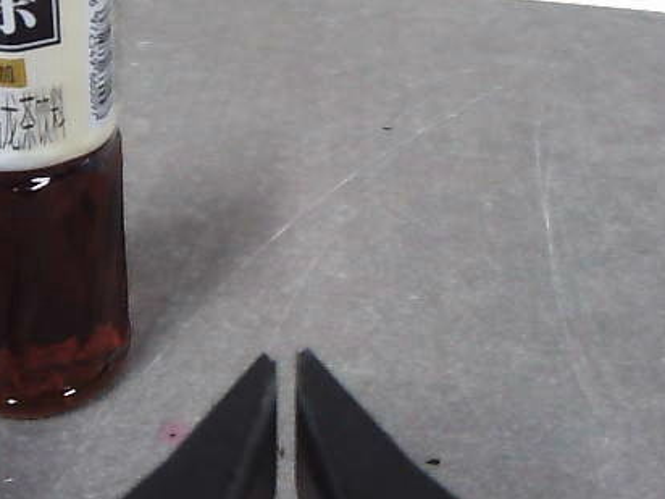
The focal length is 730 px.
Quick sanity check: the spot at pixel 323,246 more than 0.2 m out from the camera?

Yes.

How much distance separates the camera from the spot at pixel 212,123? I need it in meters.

Approximately 0.426 m.

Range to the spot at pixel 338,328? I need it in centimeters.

Approximately 30.2 cm.

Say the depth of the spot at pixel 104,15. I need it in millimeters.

Approximately 183 mm.

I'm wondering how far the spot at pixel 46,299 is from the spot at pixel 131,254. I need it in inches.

Approximately 4.0 in.

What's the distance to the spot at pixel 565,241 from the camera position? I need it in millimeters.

Approximately 377 mm.

